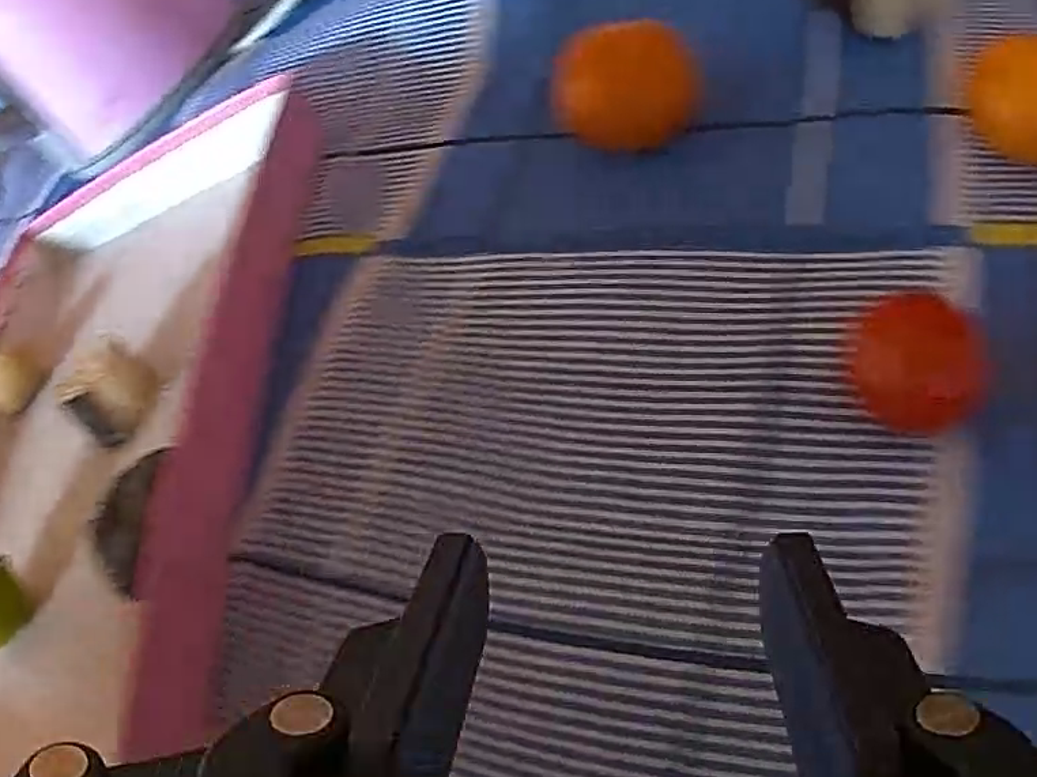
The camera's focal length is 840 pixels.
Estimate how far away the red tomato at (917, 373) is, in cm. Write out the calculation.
Real span ≈ 2.9 cm
Endpoints: (917, 291), (917, 436)
Span in pixels = 436 - 291 = 145 px
Depth = focal length * real span / span in pixels = 840 * 2.9 / 145 = 16.8 cm
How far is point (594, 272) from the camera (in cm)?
22.5
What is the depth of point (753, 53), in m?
0.259
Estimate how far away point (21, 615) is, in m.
0.215
